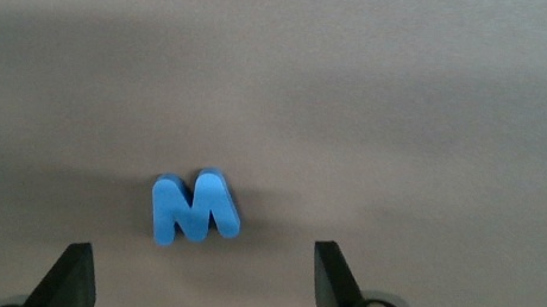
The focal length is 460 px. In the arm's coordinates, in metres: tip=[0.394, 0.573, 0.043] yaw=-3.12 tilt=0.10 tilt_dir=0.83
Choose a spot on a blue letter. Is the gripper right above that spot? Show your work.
Blue letter: pixel (175, 205)
Going straight down, the gripper lands at: (214, 210)
Gap right in the picture: about -0.017 m
Gap up in the picture: about 0.002 m
Picture right, in the arm's axes = (cos(yaw), sin(yaw)) = (cos(-3.12), sin(-3.12)) = (-1.000, -0.022)
Picture up, in the arm's axes = (-sin(yaw), cos(yaw)) = (0.022, -1.000)
Move = gap right * picture right + gap up * picture up = -0.017 * (-1.000, -0.022) + 0.002 * (0.022, -1.000) = (0.017, -0.002) m
Goal = tip + move = (0.394, 0.573) + (0.017, -0.002) = (0.411, 0.571) m
Length of the move = sqrt(0.017^2 + (-0.002)^2) = 0.017 m
Lined up (within 0.02 m)? 0.017 < 0.02, so yes
